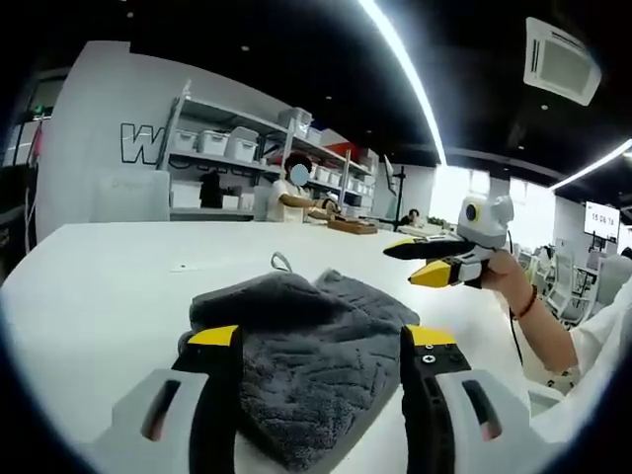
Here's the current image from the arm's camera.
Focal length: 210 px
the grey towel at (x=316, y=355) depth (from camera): 144 millimeters
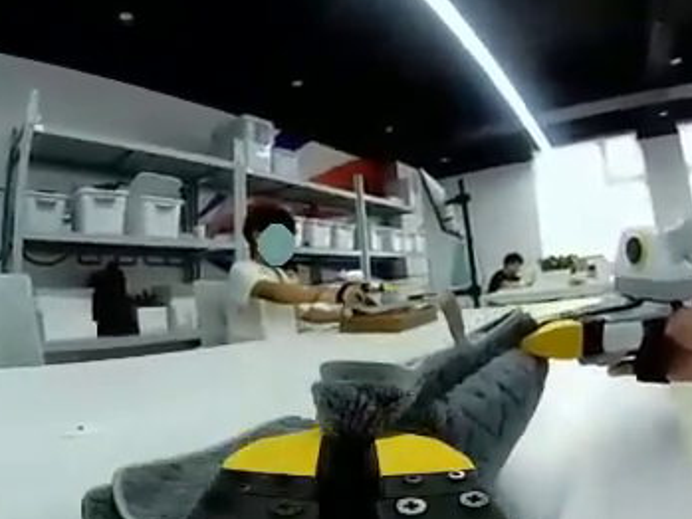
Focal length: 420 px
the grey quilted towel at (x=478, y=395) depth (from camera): 226 millimeters
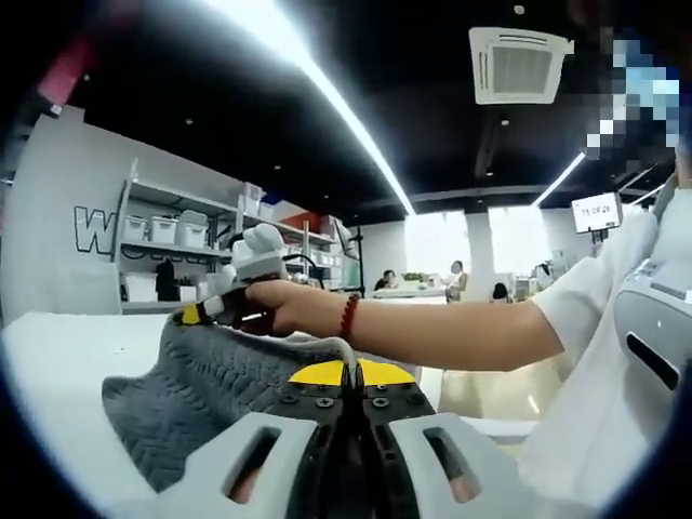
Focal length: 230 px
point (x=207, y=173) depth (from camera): 2750 millimeters
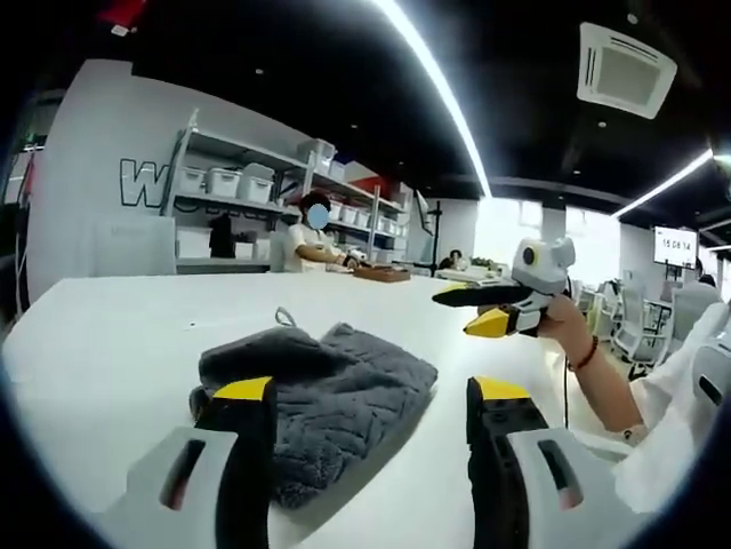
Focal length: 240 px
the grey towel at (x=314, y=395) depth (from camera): 191 millimeters
